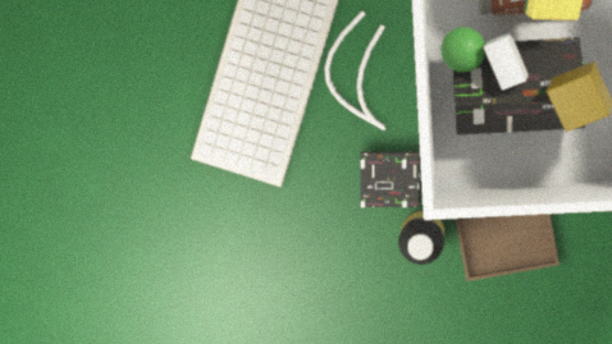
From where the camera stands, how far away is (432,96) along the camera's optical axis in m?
1.307

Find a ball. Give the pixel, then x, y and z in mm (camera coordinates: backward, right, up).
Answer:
(462, 49), at (-1176, 193, 151)

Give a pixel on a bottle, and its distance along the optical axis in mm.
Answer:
[421,238], 1192 mm

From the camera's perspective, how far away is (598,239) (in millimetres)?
1293

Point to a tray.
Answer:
[506,244]

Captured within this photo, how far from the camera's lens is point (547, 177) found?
1293 millimetres

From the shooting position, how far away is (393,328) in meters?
1.345

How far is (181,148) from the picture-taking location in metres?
1.367

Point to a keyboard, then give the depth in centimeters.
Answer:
(268, 67), 132.2 centimeters

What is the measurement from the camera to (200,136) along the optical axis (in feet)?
4.420

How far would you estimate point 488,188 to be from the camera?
129.0 cm

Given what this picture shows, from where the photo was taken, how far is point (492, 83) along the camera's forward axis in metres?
1.203
